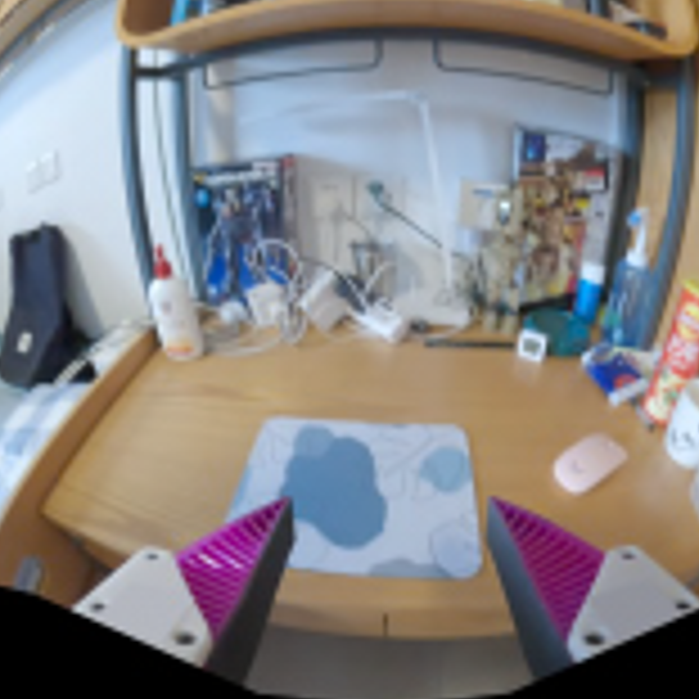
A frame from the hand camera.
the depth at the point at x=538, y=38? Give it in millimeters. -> 406 mm
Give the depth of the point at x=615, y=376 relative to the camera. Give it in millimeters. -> 513 mm
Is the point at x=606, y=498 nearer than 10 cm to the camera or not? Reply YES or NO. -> NO
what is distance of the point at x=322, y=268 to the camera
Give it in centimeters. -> 81.3 cm
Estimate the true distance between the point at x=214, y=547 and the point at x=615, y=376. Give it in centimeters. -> 60.9 cm
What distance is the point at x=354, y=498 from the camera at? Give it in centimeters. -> 40.8 cm
